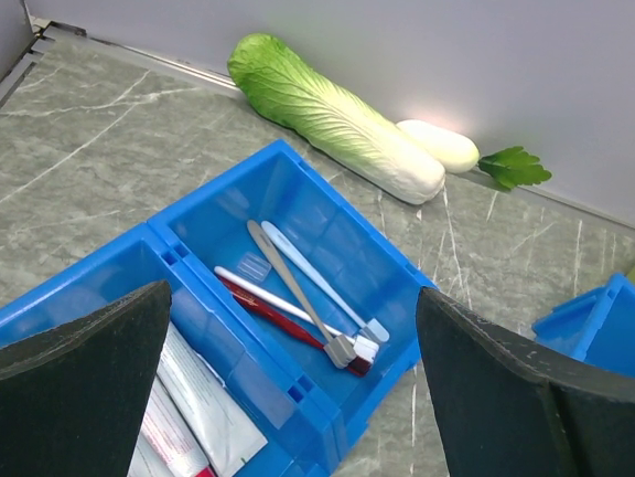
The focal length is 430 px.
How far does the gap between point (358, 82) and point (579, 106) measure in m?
0.28

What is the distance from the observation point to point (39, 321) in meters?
0.29

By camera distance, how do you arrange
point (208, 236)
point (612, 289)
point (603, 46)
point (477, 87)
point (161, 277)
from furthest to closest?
point (477, 87), point (603, 46), point (612, 289), point (208, 236), point (161, 277)

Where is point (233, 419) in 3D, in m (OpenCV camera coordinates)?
(-0.073, 0.155, 0.367)

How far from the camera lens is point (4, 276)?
1.248ft

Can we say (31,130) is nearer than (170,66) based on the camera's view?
Yes

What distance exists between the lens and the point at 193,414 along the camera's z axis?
0.35 m

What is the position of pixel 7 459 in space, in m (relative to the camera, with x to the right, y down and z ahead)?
(-0.051, 0.037, 0.069)

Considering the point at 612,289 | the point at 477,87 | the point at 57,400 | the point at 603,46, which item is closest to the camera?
the point at 57,400

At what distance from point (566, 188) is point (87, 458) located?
0.73m

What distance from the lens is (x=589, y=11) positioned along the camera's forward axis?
0.46 meters

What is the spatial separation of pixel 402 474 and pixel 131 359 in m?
0.37

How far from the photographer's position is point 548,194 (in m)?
0.68

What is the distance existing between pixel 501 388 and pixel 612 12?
53.1 centimetres

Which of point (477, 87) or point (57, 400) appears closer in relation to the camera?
point (57, 400)

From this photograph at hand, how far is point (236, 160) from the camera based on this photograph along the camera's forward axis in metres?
0.52

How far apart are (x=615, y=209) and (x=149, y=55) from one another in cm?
73.5

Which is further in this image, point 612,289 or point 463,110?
point 463,110

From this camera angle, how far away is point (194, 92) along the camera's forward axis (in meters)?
0.55

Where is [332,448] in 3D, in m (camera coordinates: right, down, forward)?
(0.011, 0.156, 0.317)

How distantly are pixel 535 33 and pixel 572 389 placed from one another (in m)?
0.53

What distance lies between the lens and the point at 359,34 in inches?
20.48

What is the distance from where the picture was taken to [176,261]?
32.1cm
